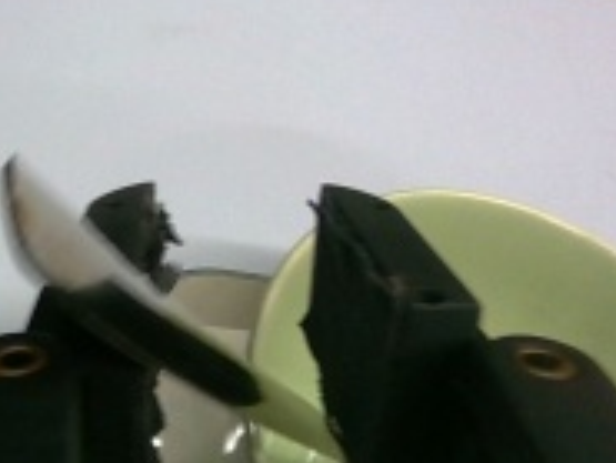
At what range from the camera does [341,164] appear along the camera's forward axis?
267 mm

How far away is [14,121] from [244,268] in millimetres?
88

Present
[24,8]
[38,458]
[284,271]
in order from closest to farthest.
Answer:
[38,458] < [284,271] < [24,8]

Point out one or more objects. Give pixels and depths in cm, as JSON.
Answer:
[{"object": "bowl", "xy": [531, 308], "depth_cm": 19.0}]

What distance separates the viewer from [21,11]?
252 mm

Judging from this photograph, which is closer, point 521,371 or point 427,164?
point 521,371

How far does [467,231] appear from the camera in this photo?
17.9cm

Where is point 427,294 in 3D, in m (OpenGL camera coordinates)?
(0.012, -0.007, -0.080)

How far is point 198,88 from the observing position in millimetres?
264

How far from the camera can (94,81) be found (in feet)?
0.808

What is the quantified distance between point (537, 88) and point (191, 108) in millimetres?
166

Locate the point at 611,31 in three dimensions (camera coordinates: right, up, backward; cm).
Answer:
(15.0, 10.1, -39.9)

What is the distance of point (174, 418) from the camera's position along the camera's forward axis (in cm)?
18.4

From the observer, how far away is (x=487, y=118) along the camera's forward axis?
315 millimetres

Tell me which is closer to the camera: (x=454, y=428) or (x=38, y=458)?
(x=38, y=458)

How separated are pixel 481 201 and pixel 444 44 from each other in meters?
0.179

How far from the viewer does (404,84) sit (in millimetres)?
309
